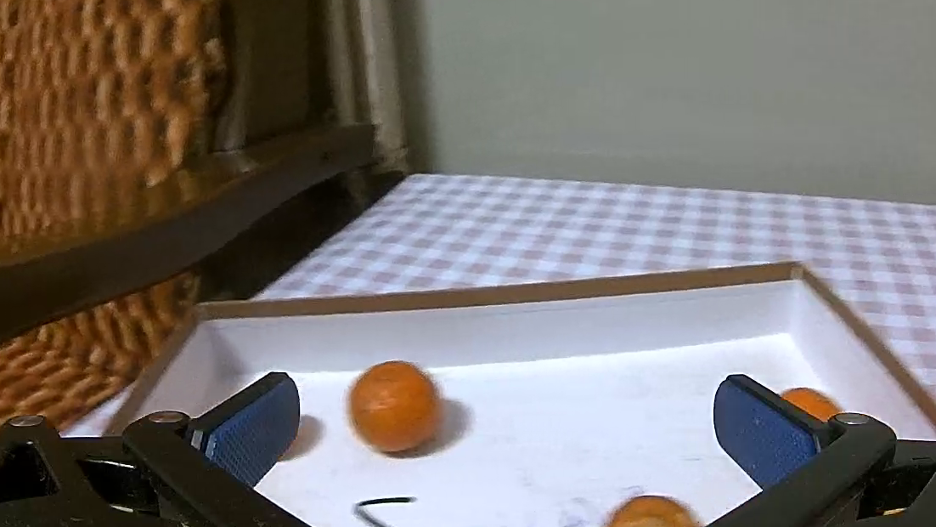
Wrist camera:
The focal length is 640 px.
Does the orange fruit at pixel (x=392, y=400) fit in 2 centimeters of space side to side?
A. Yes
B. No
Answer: B. No
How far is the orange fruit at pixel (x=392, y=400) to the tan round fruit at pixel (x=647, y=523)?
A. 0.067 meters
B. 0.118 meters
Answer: B. 0.118 meters
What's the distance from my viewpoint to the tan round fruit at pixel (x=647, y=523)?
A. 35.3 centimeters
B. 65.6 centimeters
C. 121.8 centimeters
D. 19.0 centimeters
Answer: D. 19.0 centimeters
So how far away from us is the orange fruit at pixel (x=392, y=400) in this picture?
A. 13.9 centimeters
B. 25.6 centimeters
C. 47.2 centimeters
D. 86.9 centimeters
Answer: B. 25.6 centimeters
